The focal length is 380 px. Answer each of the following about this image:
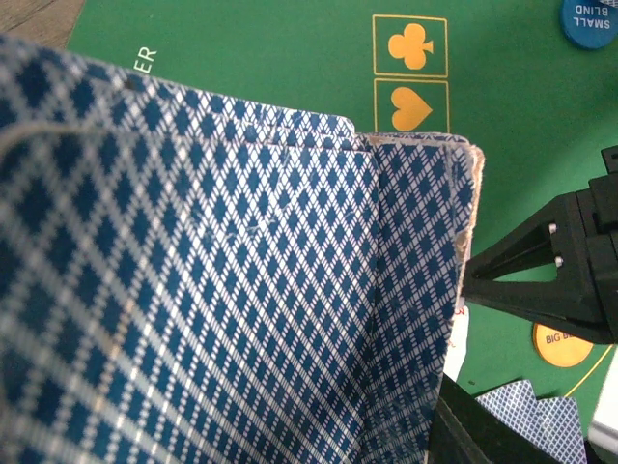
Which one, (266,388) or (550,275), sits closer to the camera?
(266,388)

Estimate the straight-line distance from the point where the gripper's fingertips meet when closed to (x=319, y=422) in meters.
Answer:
0.025

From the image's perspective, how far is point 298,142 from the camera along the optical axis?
5.9 cm

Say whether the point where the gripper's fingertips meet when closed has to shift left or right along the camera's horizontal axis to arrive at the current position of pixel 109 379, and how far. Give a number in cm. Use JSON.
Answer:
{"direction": "left", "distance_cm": 2.4}

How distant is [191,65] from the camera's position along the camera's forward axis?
25.3 cm

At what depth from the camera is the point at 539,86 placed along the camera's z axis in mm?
283

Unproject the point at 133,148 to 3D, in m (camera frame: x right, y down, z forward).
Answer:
(-0.020, -0.010, 0.041)

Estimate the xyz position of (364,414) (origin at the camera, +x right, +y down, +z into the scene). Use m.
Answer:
(0.009, 0.030, 0.062)

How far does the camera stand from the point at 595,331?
18.1 centimetres

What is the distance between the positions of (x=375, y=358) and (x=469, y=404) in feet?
0.060

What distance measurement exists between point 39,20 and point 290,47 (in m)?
0.163

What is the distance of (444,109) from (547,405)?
231 millimetres

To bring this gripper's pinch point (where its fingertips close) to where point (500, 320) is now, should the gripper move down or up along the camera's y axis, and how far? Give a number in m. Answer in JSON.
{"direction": "down", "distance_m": 0.028}

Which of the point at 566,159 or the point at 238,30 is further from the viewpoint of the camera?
the point at 566,159

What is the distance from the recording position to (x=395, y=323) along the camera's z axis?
0.070m

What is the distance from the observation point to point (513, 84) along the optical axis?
0.280 meters

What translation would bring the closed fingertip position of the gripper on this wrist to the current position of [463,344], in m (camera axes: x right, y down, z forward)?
(0.107, 0.043, 0.174)

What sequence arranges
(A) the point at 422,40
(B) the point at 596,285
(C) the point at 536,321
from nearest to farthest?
(B) the point at 596,285 → (C) the point at 536,321 → (A) the point at 422,40

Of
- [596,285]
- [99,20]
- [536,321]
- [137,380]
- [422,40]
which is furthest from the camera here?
[422,40]

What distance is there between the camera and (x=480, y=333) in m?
0.277

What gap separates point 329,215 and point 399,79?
0.241 meters

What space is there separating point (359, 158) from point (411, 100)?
0.230m

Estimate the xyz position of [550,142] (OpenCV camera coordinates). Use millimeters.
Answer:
(180, -70, 284)

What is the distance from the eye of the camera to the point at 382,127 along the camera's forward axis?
269mm

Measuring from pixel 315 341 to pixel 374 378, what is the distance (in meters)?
0.019

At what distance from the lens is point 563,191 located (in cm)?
28.5

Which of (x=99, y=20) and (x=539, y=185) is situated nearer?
(x=99, y=20)
